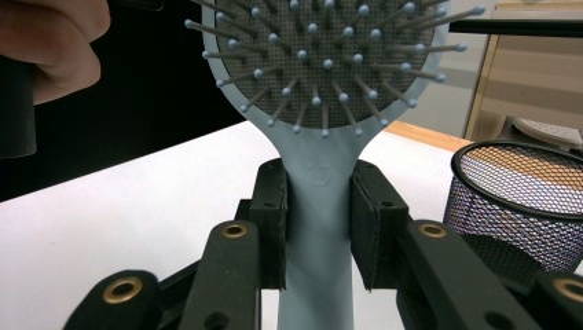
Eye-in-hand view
camera to the surface at 453,54 distance pls

1282 millimeters.

Looking at this photo, what's the depth of the surface at 454,128?

1407 millimeters.

Quick one: depth of the surface at 524,139?

1685 millimeters.

For the log: distance between the surface at 106,113 and the surface at 516,73?

1489 millimeters.

Camera-to-surface at 79,66 range?

99 millimeters.

Give me the range from the camera to the surface at 516,73.

1178 millimeters.

From the viewpoint of this shot, is the surface at 312,18 under 40 millimeters away? True or false?

False.

